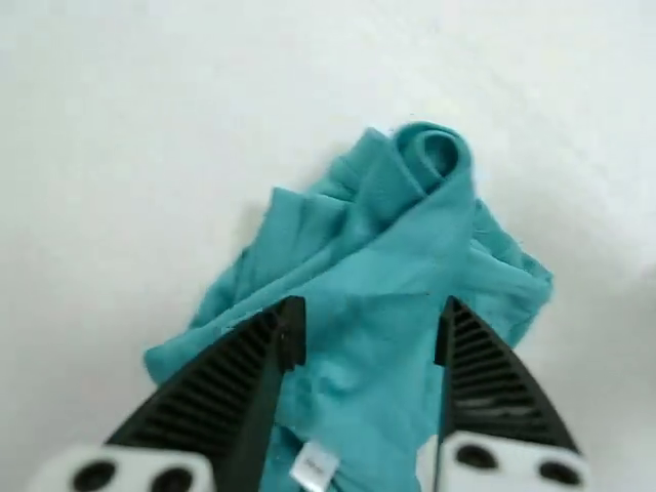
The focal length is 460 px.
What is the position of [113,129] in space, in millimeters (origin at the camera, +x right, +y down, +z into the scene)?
(-109, -59, 236)

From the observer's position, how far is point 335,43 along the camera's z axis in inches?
9.14

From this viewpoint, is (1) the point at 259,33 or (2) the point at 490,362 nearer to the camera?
(2) the point at 490,362

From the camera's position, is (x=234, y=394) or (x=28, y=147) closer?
(x=234, y=394)

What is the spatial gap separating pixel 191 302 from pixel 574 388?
0.597 feet

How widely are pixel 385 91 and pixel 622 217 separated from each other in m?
0.126

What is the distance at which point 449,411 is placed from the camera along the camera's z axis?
87 mm

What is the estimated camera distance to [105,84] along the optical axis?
0.238 meters

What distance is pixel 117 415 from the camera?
0.222 meters

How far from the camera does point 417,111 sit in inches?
8.95

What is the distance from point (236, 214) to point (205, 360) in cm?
13.4

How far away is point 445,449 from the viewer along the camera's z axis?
0.075 metres

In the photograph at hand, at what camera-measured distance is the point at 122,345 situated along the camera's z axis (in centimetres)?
22.4

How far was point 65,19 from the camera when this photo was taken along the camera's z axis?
241 millimetres

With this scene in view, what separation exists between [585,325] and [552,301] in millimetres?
18

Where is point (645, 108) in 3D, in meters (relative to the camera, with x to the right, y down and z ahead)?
(0.151, -0.065, 0.220)

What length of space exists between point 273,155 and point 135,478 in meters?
0.180

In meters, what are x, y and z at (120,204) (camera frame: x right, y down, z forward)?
(-0.103, -0.020, 0.231)

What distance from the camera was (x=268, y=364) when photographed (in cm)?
10.4

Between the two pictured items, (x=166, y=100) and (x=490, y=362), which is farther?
(x=166, y=100)

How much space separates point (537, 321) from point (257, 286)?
5.09 inches
